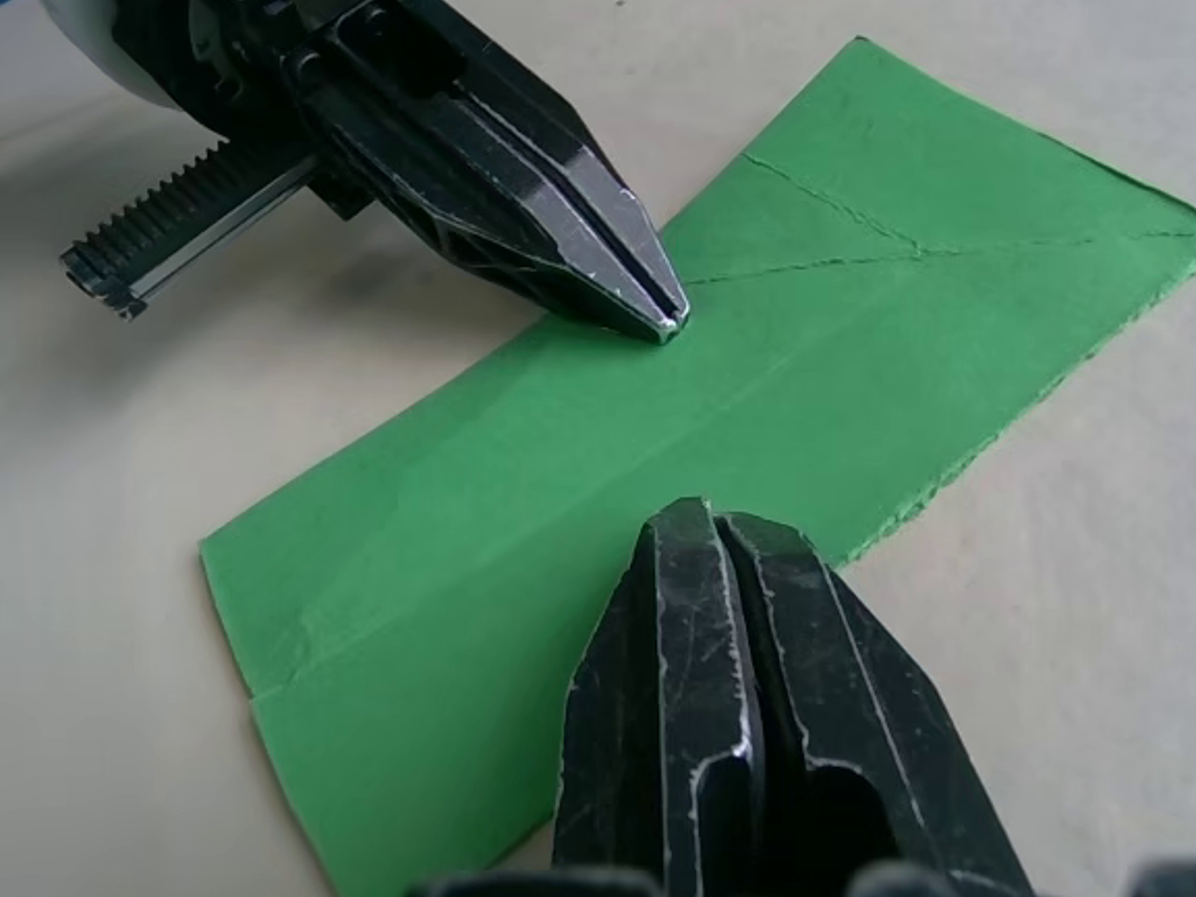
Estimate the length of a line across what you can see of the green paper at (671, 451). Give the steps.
True size ~ 14.9 cm
Endpoints: (271, 760), (1066, 148)
Size in pixels = sqrt((1066 - 271)**2 + (760 - 148)**2) = 1003 px
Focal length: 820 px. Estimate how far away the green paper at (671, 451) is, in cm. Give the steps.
Distance from the camera = focal length * true size / size in pixels = 820 * 14.9 / 1003 = 12.2 cm
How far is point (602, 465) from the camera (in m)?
0.12
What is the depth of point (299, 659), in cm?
11.2
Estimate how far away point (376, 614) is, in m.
0.11
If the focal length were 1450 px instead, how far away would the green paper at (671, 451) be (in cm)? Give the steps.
Distance from the camera = focal length * true size / size in pixels = 1450 * 14.9 / 1003 = 21.5 cm
